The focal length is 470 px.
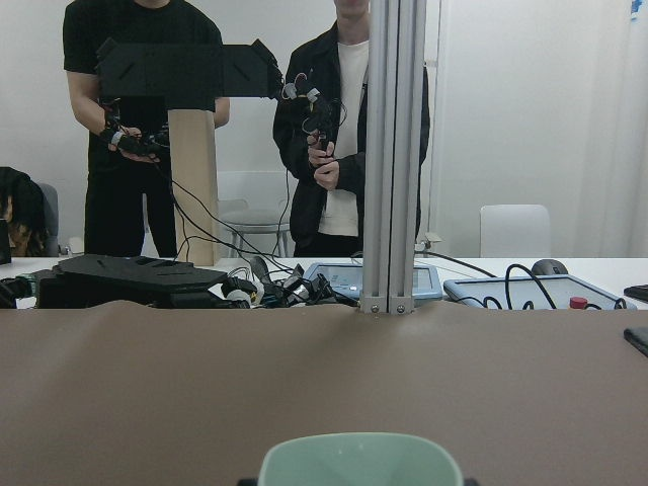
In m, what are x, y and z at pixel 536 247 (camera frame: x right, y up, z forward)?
(0.952, -0.009, 2.121)

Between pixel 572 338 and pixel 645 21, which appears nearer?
pixel 572 338

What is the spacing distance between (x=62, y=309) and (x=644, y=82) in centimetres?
245.5

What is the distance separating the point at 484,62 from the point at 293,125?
4.478 ft

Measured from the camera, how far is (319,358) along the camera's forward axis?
48.6cm

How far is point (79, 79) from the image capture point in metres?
1.47

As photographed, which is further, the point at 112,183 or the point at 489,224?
the point at 489,224

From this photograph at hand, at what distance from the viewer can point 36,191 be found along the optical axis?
6.868ft

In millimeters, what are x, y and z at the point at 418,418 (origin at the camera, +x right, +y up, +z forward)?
(77, -141, 384)

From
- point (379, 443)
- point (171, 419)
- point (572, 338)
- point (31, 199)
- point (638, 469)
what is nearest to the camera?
point (379, 443)

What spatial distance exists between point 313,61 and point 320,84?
79mm

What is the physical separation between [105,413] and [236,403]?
0.11 meters

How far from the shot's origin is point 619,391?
42.9 centimetres

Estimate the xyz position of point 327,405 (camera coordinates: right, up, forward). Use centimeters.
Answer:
(0.3, -13.7, 40.3)

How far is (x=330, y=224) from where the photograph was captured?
1481mm

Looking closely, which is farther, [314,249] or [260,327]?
[314,249]

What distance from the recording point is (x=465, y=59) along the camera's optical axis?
2370mm

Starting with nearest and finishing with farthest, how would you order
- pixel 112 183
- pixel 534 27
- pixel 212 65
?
pixel 212 65
pixel 112 183
pixel 534 27

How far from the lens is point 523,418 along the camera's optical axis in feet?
1.27

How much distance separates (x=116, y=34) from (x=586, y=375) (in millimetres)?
1571

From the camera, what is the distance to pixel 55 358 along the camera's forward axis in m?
0.48

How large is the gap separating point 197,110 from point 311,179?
0.43 meters

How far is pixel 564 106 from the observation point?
7.944 feet
